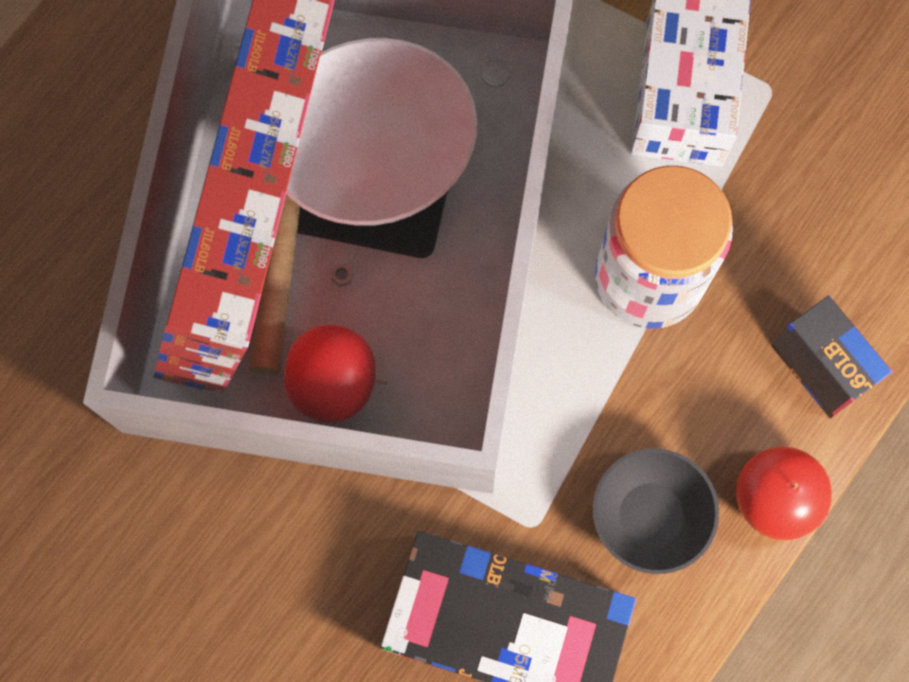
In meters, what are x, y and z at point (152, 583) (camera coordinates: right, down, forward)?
(-0.235, 0.189, 1.125)

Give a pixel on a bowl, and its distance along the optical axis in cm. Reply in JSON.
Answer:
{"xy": [382, 133], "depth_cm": 118.8}

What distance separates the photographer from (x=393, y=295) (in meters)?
1.18

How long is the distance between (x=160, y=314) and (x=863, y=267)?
22.55 inches

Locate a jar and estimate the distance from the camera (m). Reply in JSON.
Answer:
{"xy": [663, 245], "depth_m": 1.029}

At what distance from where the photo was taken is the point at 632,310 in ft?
3.69

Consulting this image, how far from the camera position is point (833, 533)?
201.3 cm

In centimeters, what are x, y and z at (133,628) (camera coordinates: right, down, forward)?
(-24.8, 22.2, 111.7)

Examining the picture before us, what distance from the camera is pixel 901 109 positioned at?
1.21 meters

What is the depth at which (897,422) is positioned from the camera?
2049 mm

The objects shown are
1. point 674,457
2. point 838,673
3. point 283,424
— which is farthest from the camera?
point 838,673

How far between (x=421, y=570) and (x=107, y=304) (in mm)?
305

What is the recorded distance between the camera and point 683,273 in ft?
3.36

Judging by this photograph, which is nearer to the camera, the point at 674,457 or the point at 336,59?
the point at 674,457

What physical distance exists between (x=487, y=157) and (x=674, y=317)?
208mm

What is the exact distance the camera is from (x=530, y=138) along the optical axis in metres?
1.21

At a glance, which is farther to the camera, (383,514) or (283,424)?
(383,514)

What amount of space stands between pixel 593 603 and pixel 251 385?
321mm

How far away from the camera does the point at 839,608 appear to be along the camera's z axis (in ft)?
6.52
